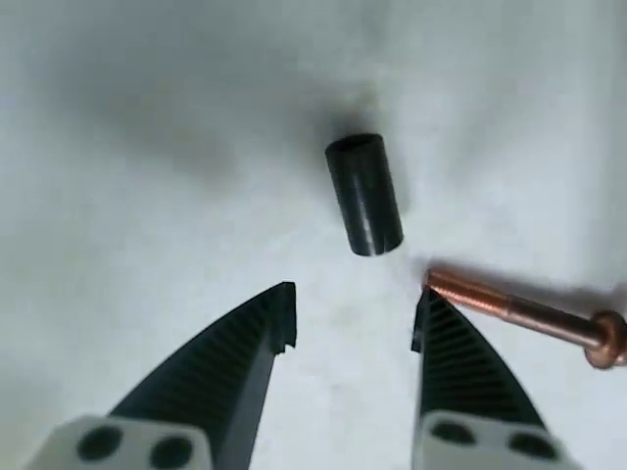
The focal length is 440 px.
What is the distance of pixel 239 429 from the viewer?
0.284ft

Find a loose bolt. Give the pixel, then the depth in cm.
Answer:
[519,315], 15.1 cm

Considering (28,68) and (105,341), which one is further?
(105,341)

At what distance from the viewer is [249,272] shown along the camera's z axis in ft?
0.505

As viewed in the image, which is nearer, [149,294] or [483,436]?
[483,436]

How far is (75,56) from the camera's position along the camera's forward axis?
0.126 m

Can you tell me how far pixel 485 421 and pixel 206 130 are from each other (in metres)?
0.107

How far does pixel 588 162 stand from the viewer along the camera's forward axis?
133 mm

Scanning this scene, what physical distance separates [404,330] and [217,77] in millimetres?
106

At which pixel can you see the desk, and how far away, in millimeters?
(138, 137), 136 millimeters

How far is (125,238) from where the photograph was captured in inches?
5.92

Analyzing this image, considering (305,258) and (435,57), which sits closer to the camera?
(435,57)

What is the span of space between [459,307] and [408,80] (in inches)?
3.19

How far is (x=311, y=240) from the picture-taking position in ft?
0.485

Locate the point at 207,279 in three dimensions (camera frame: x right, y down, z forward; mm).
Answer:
(-41, 16, 156)

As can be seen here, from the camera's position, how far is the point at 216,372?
94 mm

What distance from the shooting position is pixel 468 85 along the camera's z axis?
12.6cm

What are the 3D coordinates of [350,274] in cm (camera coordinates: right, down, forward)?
(1.0, 1.4, 15.3)

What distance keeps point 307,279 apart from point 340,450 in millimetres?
84
